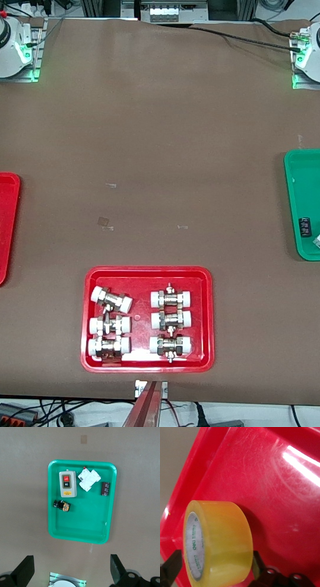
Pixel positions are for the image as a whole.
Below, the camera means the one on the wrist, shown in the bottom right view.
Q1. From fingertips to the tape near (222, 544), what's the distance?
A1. Approx. 0.056 m

